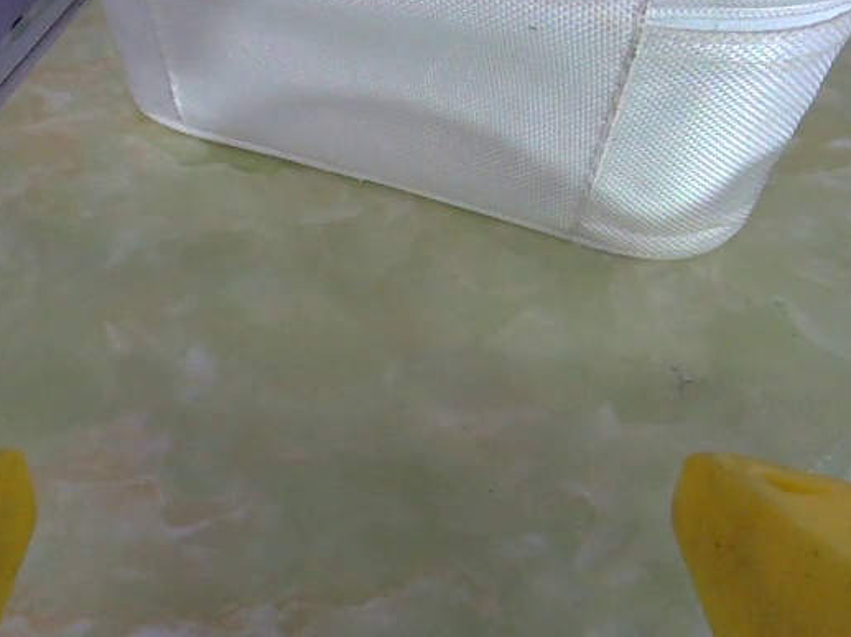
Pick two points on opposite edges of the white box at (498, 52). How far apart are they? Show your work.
Actual span ≈ 22.5 cm
Opposite edges: (120, 52), (838, 52)
Span in the image = 838 − 120 = 718 px
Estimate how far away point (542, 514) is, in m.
0.157
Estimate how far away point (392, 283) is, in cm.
20.6
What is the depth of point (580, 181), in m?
0.190
